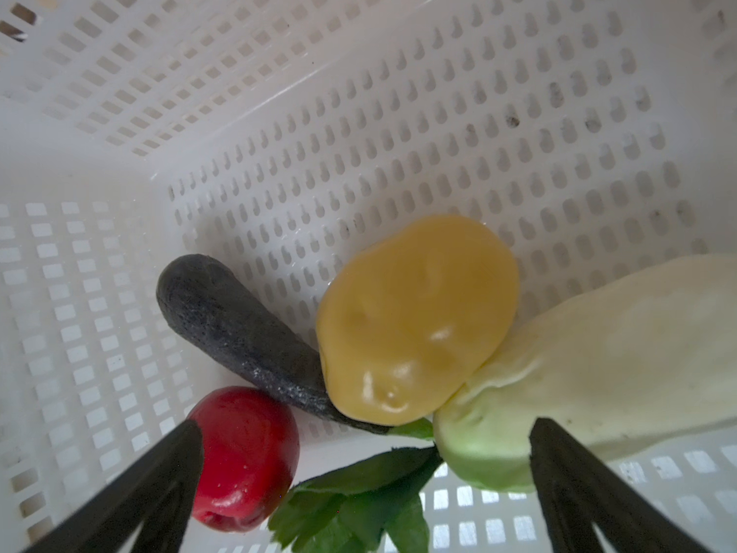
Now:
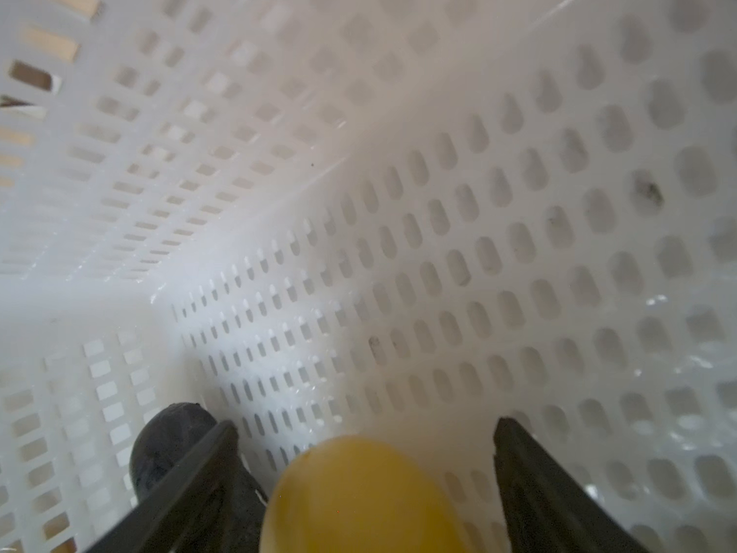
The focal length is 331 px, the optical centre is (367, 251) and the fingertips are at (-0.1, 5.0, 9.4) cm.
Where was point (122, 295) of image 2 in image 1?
[127, 169]
